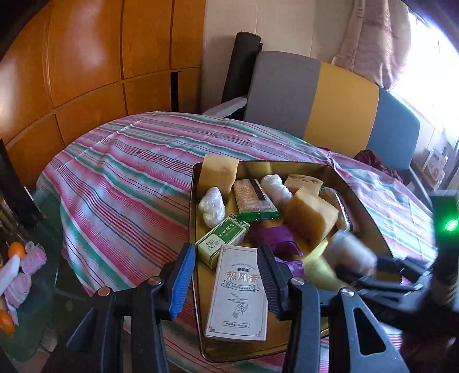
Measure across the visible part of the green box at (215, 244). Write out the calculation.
True size ~ 7.0 cm
Endpoints: (200, 259), (239, 221)
Size in pixels = sqrt((239 - 200)**2 + (259 - 221)**2) = 54 px
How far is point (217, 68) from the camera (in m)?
1.096
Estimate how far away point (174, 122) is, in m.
0.546
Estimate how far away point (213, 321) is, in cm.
12.3
